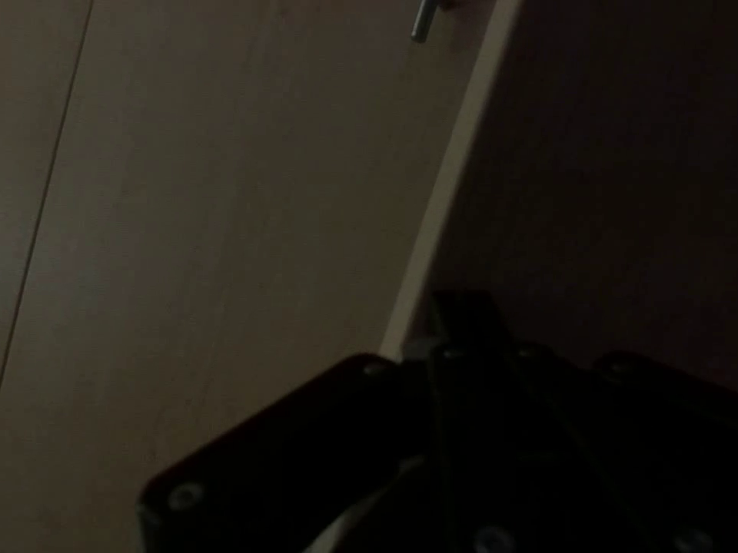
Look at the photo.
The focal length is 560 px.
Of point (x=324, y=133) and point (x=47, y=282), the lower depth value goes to point (x=324, y=133).
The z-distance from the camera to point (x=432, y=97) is forty-one centimetres.
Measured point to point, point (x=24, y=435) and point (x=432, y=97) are fifty-three centimetres apart.
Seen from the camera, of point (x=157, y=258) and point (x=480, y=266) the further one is point (x=157, y=258).
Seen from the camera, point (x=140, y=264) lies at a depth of fifty-two centimetres.
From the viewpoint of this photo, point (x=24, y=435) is fifty-eight centimetres away.
